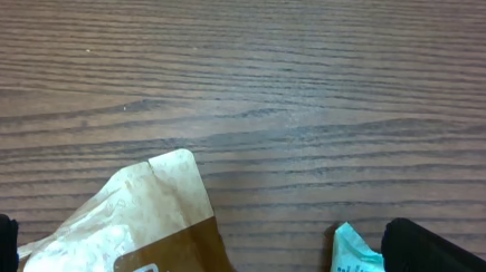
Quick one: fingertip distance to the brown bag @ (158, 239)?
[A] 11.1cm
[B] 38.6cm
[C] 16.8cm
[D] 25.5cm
[A] 11.1cm
